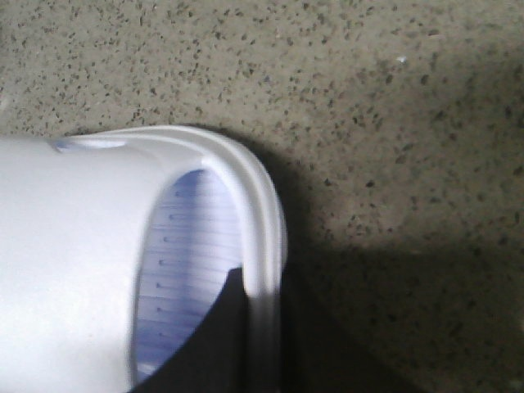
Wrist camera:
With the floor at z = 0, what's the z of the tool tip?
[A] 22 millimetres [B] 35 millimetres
A
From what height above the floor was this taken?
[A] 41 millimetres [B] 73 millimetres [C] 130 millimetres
C
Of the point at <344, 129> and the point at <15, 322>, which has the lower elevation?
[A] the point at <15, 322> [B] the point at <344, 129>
B
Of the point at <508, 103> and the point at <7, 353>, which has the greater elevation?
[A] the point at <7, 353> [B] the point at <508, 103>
A
